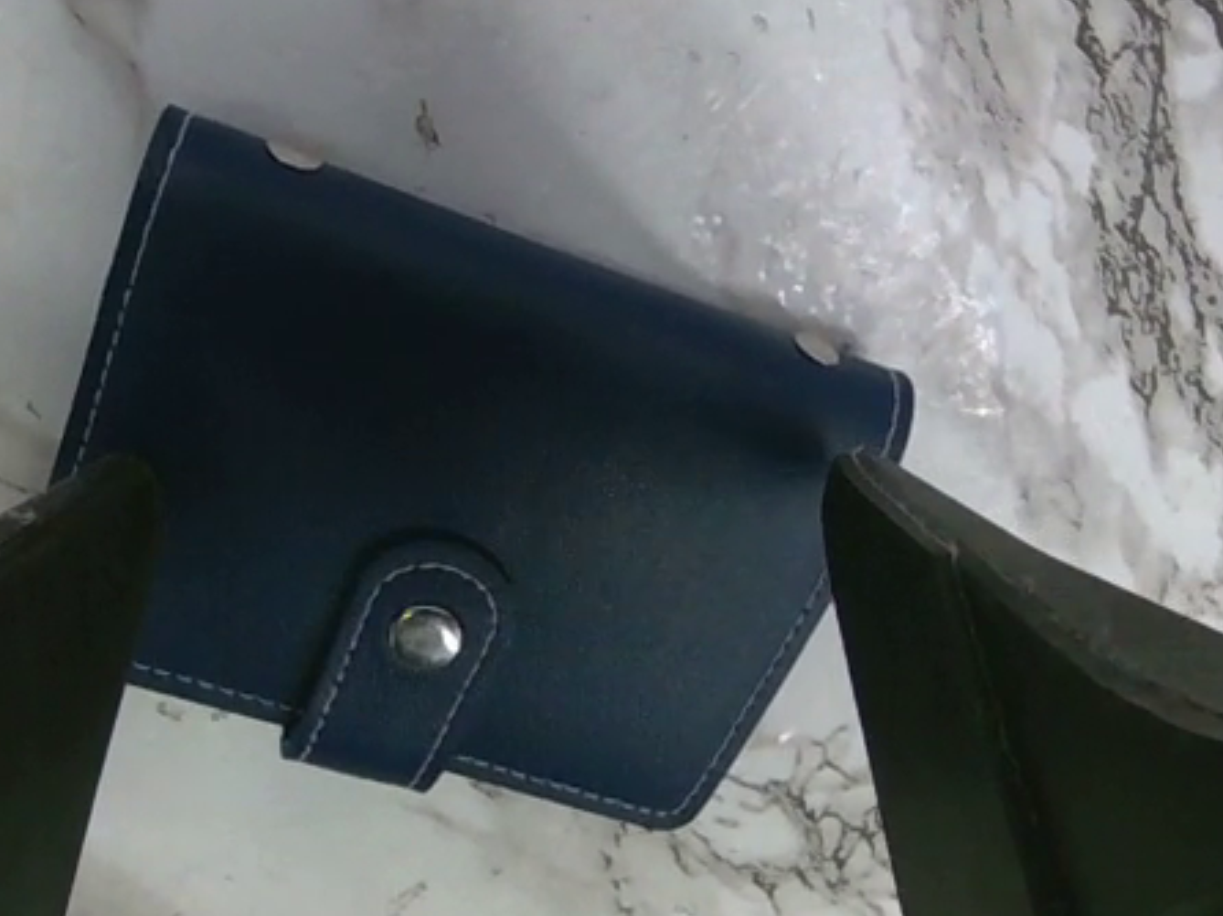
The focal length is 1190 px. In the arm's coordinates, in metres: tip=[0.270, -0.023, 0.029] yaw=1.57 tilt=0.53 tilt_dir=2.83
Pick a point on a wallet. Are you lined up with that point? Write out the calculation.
Wallet: pixel (489, 453)
Where the gripper would land: (494, 472)
Offset right in the picture ≈ -0.001 m
Offset up in the picture ≈ 0.003 m
Picture right, in the arm's axes = (cos(yaw), sin(yaw)) = (cos(1.57), sin(1.57)) = (0.001, 1.000)
Picture up, in the arm's axes = (-sin(yaw), cos(yaw)) = (-1.000, 0.001)
Move = offset right * picture right + offset up * picture up = -0.001 * (0.001, 1.000) + 0.003 * (-1.000, 0.001) = (-0.003, -0.001) m
New position = tip + move = (0.270, -0.023) + (-0.003, -0.001) = (0.267, -0.024) m
Length of the move = sqrt((-0.003)^2 + (-0.001)^2) = 0.003 m
Lined up (within 0.02 m)? 0.003 < 0.02, so yes
